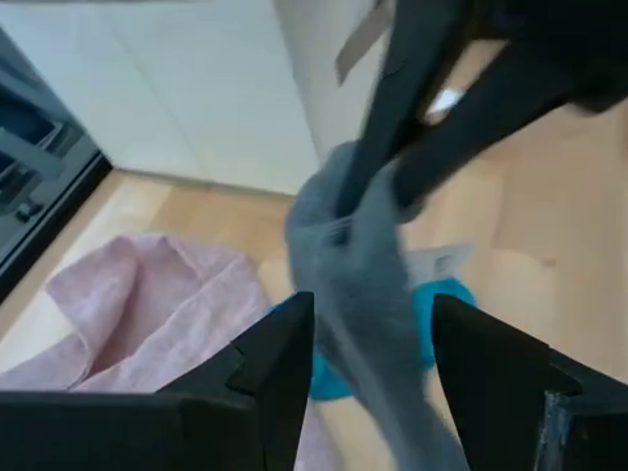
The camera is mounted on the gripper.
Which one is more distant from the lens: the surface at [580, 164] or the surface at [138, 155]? The surface at [138, 155].
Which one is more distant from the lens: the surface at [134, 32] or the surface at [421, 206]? The surface at [134, 32].
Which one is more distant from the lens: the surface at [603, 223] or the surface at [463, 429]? The surface at [603, 223].
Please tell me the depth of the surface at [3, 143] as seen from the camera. Approx. 44.9 in.
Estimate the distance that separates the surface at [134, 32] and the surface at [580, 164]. Approx. 15.6 in.
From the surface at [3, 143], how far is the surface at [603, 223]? Approx. 53.4 in.
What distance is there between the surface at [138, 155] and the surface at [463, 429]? Approx. 18.1 in.
